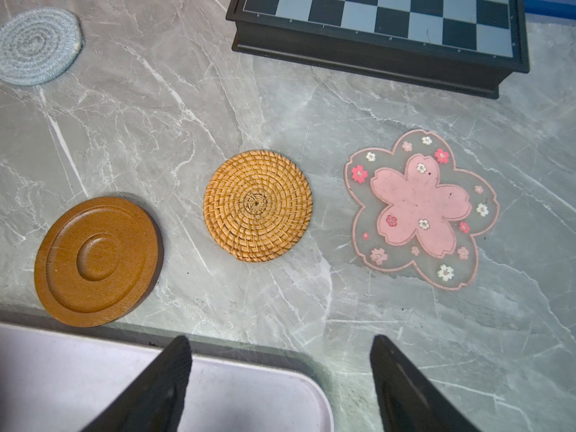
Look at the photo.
[request] The spiral coaster seen at (35, 48) — how much sideways and how much up or down to line up in centimeters?
[reply] left 29.5cm, up 12.0cm
[request] If we only count the gripper's forward direction, how far is the rattan coaster seen at (258, 195) from the fingertips in centimeters?
[reply] 16.2cm
[request] How far from the tips of my gripper is the pink flower coaster seen at (428, 204) in centimeters?
[reply] 22.0cm
[request] how much do we shift the wrist sideways to center the fingers on the brown coaster seen at (99, 257)
[centimeters]
[reply] left 17.3cm
[request] Does the extended centerline of the gripper come within 1cm of the rattan coaster seen at (258, 195)? True or false?
[reply] false
